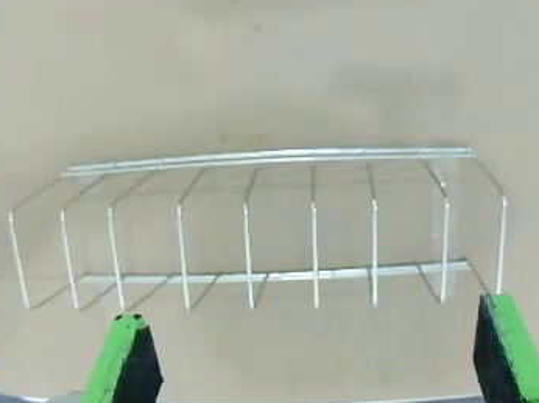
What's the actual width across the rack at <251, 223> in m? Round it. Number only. 0.11
